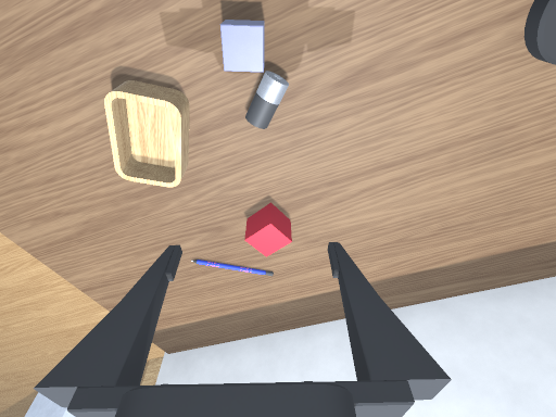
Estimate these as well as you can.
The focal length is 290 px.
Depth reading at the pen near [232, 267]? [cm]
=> 46.8
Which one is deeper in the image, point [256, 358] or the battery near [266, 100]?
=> point [256, 358]
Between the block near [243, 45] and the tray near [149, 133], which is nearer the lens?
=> block
